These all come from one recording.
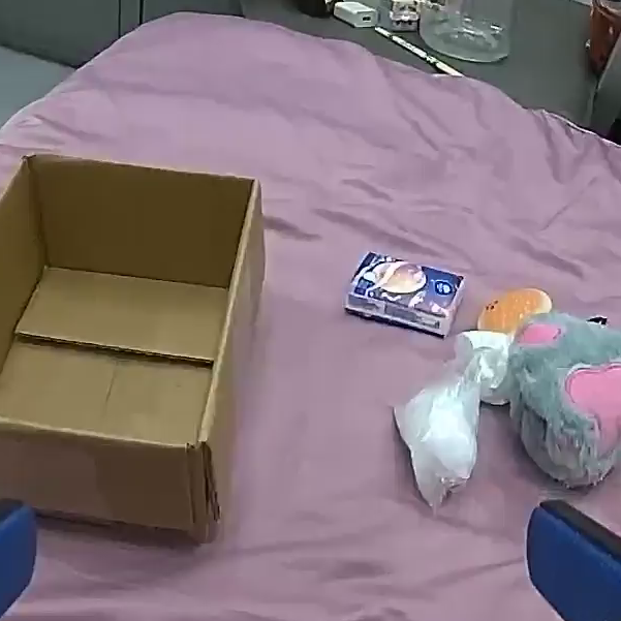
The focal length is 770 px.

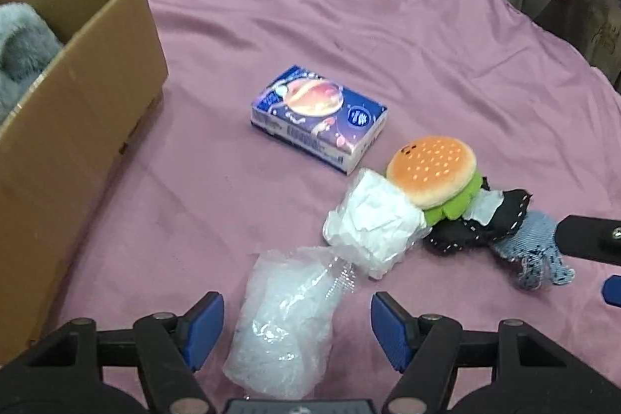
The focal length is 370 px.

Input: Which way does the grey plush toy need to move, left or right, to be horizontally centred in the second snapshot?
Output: right
